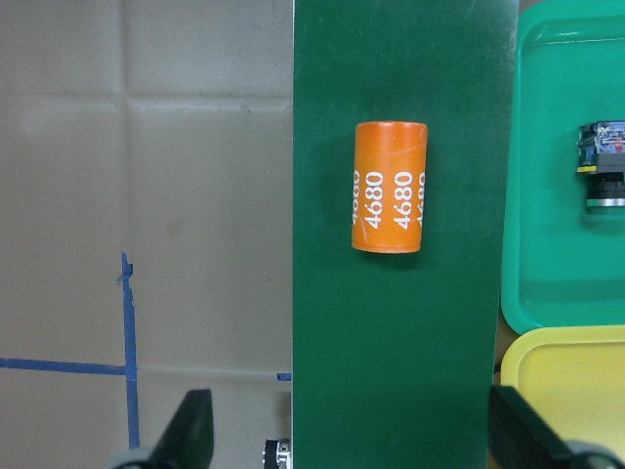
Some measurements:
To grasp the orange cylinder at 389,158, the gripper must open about 0.047 m.
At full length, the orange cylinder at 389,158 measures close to 0.085 m.
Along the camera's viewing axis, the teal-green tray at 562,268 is 0.384 m out.
